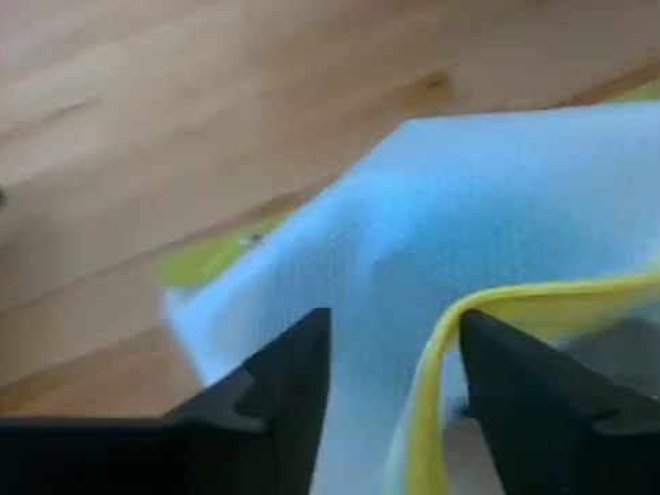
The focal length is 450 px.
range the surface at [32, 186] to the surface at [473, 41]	322 millimetres
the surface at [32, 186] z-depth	307 millimetres
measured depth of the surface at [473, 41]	316 millimetres
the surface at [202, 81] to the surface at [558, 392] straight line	322 millimetres
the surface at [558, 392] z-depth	63 millimetres
